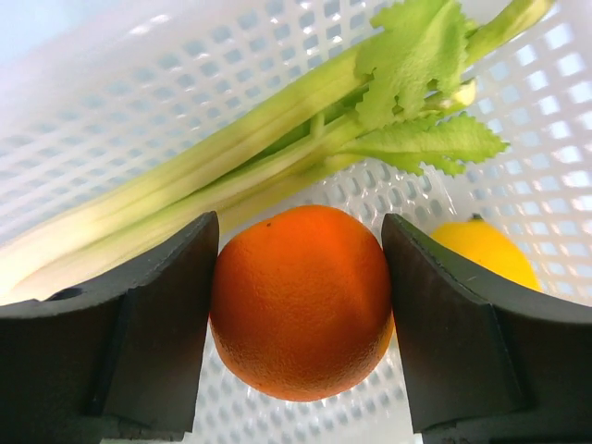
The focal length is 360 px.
Distance, the surface at (567,210) to the surface at (412,55)? Roughly is fine. Tell me briefly.
Answer:
Estimated: 96 mm.
Is the surface at (228,208) or the surface at (433,100) the nearer one? Tell me briefly.
Answer:
Should be the surface at (433,100).
what is distance of the surface at (567,210) to the camera
Roughly is fine. Tell me briefly.
Answer:
Looks like 157 mm.
